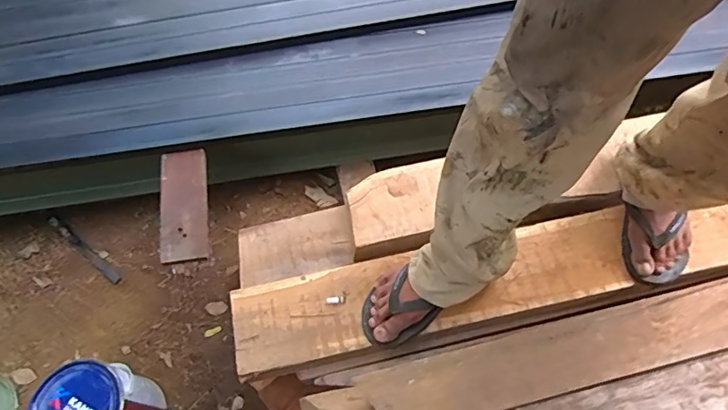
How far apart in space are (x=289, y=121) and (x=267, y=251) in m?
0.284

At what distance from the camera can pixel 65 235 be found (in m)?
1.234

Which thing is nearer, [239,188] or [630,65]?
[630,65]

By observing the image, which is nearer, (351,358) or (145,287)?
(351,358)

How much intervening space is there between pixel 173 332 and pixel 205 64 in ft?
1.964

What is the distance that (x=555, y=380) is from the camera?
0.721 m

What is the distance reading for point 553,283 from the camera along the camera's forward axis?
2.870 ft

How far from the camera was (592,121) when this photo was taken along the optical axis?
597 mm

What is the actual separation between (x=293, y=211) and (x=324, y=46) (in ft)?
1.312

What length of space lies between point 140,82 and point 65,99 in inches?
6.22

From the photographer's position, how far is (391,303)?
82.3 cm

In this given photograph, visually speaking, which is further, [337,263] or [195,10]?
[195,10]

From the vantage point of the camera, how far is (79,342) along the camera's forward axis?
113.0 centimetres

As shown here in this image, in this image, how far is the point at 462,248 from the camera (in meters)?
0.739

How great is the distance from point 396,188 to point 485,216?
0.299m

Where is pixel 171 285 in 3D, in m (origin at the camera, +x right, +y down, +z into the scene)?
(-0.448, 0.186, 1.180)

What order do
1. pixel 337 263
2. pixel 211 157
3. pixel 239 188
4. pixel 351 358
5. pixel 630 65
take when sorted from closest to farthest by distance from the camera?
1. pixel 630 65
2. pixel 351 358
3. pixel 337 263
4. pixel 211 157
5. pixel 239 188

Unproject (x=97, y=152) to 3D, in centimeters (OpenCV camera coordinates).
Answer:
(-54.4, -10.7, 103.8)

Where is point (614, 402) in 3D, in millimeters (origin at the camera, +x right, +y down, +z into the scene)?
(362, 284, 731)

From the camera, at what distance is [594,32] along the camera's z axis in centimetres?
48.3

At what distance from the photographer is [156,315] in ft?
3.773

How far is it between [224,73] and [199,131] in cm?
15.0

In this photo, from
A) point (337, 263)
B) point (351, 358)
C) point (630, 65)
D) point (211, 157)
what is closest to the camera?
point (630, 65)
